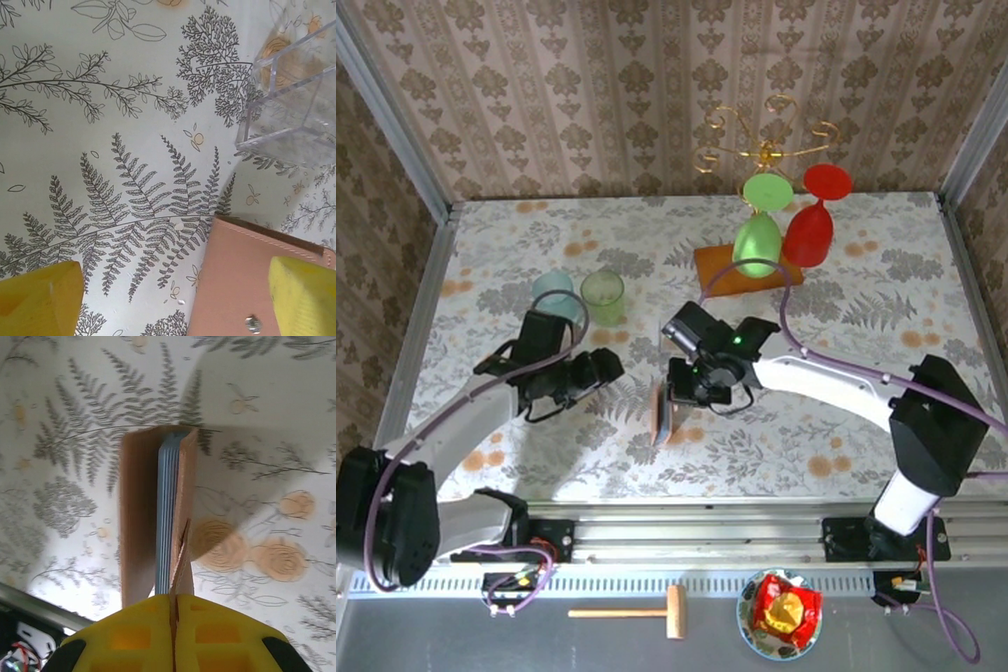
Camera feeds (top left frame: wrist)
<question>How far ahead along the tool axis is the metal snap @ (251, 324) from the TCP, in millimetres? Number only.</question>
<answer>34</answer>
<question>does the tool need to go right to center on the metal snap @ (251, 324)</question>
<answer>yes</answer>
